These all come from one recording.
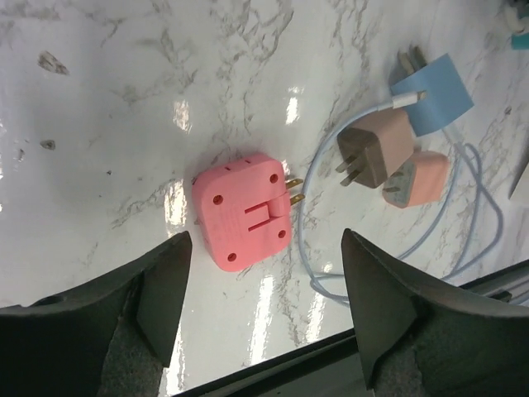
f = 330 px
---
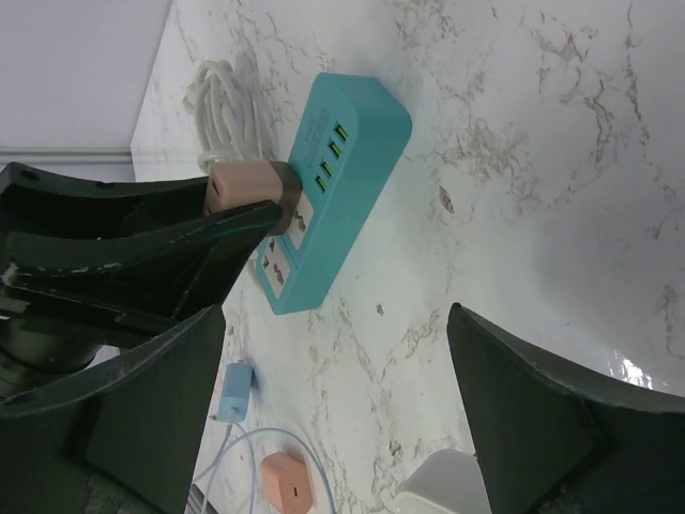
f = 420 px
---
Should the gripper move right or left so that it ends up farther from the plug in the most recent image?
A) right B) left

A

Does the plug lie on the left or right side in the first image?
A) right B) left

A

